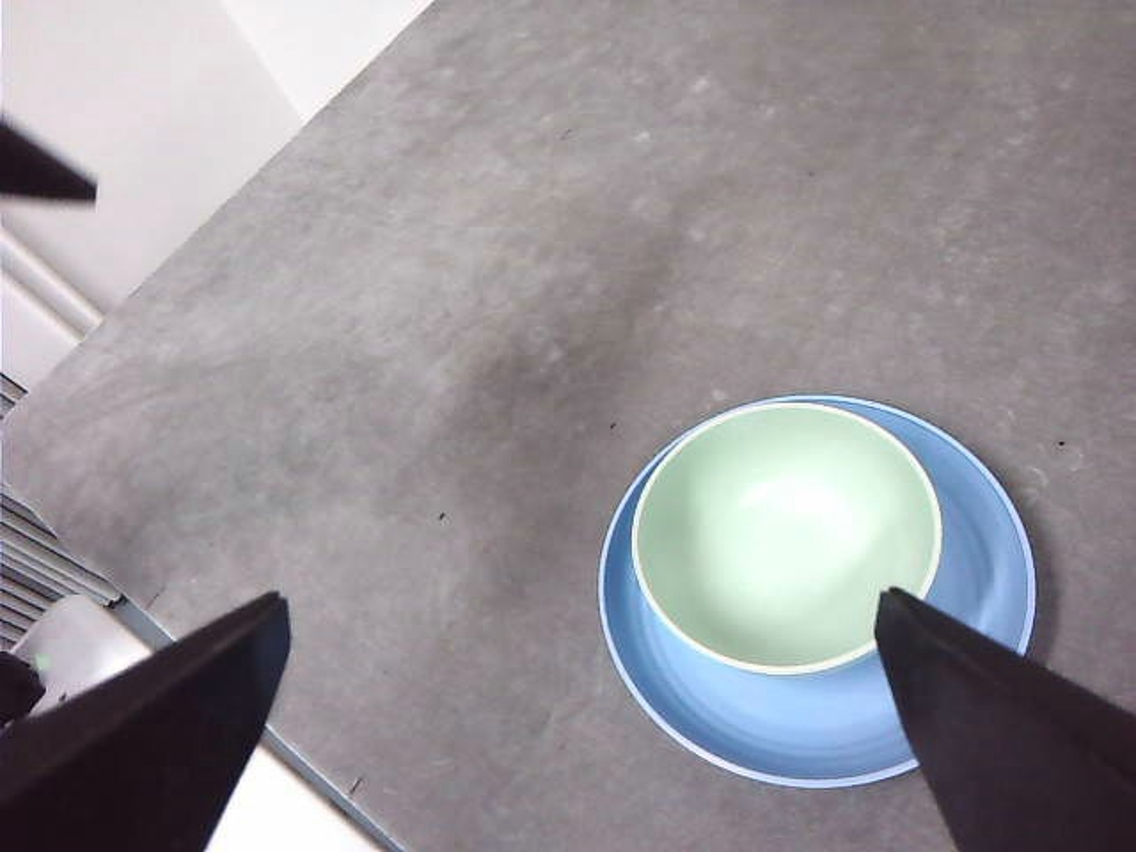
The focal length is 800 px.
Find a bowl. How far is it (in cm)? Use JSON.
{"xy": [790, 510], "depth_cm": 42.3}
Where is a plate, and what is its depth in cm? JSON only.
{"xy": [822, 728], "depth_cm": 36.0}
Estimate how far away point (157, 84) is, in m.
1.25
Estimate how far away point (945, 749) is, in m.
0.10
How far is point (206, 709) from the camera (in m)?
0.10
